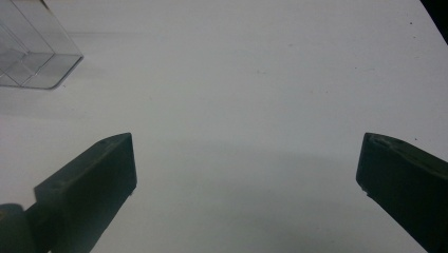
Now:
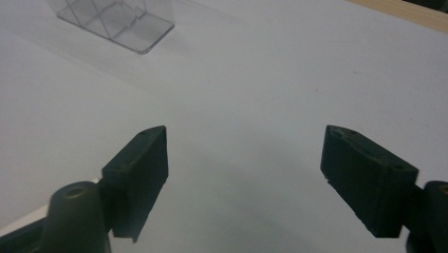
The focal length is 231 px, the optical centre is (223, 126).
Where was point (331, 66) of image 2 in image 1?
[268, 48]
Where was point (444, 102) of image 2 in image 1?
[381, 46]
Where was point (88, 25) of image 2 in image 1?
out of view
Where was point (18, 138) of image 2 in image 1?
out of view
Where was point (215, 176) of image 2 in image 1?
[175, 186]
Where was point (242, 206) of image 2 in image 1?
[210, 206]
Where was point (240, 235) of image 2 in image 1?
[214, 238]
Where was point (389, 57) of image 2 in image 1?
[319, 24]
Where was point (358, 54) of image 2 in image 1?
[290, 30]
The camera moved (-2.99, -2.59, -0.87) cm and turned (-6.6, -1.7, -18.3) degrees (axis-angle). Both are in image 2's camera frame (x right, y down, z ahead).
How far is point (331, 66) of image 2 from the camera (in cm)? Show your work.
Match in image 1: (268, 48)
Lens distortion: small
Without the rotation = (268, 48) rotated by (6.6, 1.7, 18.3) degrees = (305, 37)
Parallax in y = 37 - 66 = -29 px
Pixels from centre = 37 - 126 = -89 px
Depth = (focal length * move down - pixels from centre * move ahead) / parallax = (231 * (-2.59) - (-89) * (-0.87)) / (-29) = (-598.29 - 77.43) / (-29) = -675.72 / (-29) = 23.3 cm
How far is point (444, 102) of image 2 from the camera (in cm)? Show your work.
Match in image 1: (381, 46)
Lens distortion: small
Without the rotation = (381, 46) rotated by (6.6, 1.7, 18.3) degrees = (420, 72)
Parallax in y = 72 - 102 = -30 px
Pixels from centre = 72 - 126 = -54 px
Depth = (focal length * move down - pixels from centre * move ahead) / parallax = (231 * (-2.59) - (-54) * (-0.87)) / (-30) = (-598.29 - 46.98) / (-30) = -645.27 / (-30) = 21.5 cm
